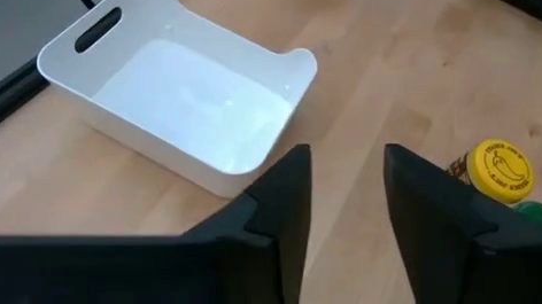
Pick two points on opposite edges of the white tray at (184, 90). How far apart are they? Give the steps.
Physical size ~ 20.4 cm
Edge pixels: (77, 21), (280, 132)
Size in the image = sqrt((280 - 77)**2 + (132 - 21)**2) = 231 px
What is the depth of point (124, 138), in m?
0.316
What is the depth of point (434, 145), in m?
0.407
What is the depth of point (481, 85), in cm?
46.9
